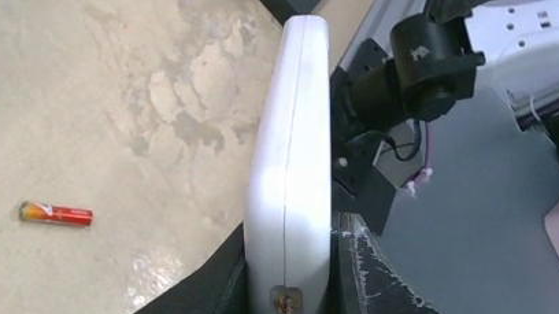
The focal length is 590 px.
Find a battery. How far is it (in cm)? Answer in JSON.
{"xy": [41, 213], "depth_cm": 36.3}
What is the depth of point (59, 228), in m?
0.37
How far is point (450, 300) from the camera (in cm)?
61.3
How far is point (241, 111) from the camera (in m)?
0.52
